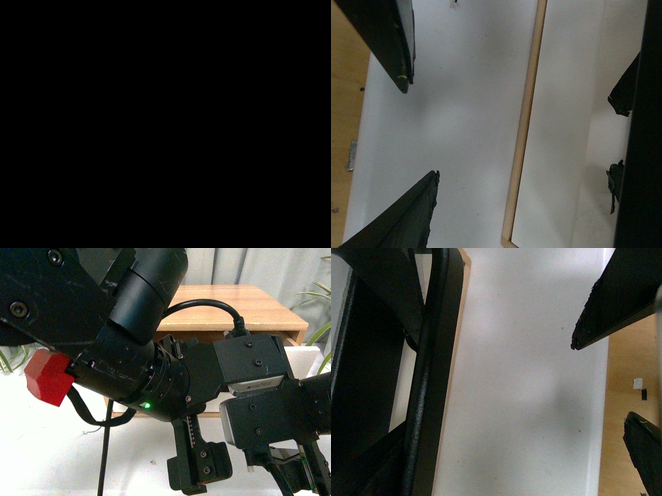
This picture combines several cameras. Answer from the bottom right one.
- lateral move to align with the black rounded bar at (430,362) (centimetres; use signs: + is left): 3
